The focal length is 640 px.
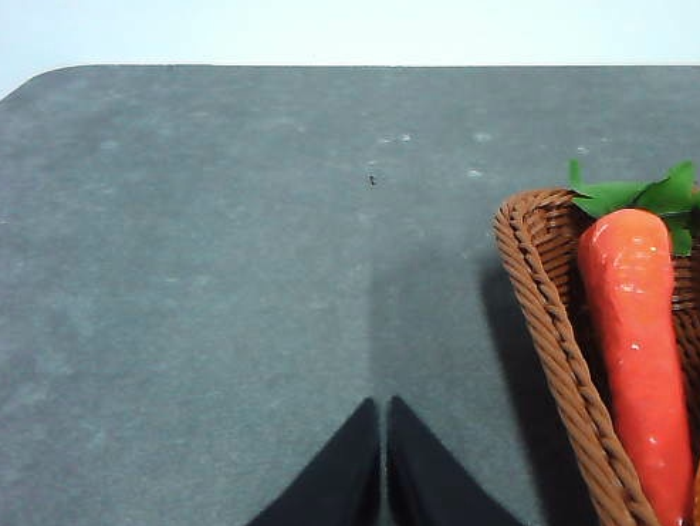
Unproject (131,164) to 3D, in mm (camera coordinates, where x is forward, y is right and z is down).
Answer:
(510, -168, -76)

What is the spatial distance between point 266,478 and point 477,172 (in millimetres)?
307

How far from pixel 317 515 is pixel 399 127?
0.514 meters

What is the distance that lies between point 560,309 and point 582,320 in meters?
0.072

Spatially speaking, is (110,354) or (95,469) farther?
(110,354)

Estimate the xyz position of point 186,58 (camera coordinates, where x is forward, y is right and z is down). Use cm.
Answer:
(71.8, -17.7, -22.3)

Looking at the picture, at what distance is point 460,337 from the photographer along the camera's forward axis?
0.329 m

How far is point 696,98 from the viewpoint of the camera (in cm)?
62.5

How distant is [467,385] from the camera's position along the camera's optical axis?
30.0 centimetres

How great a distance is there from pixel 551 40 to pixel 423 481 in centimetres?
70.4

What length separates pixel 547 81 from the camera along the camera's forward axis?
67.8cm

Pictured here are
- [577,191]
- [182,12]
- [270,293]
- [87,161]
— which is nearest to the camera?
[577,191]

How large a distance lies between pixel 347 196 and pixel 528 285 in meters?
0.228

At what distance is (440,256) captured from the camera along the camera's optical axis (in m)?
0.393

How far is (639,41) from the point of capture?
27.63 inches

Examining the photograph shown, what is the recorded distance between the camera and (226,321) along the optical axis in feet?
1.130

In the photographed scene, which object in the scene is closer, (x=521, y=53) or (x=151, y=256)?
(x=151, y=256)

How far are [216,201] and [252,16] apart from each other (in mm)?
320

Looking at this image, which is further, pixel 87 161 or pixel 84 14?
pixel 84 14

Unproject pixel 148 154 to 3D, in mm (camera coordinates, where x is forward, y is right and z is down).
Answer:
(526, -160, -87)

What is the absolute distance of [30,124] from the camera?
0.586 m

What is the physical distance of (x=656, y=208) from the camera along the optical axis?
0.302m

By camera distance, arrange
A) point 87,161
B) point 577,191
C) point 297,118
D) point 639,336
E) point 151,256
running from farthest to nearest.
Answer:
point 297,118 → point 87,161 → point 151,256 → point 577,191 → point 639,336
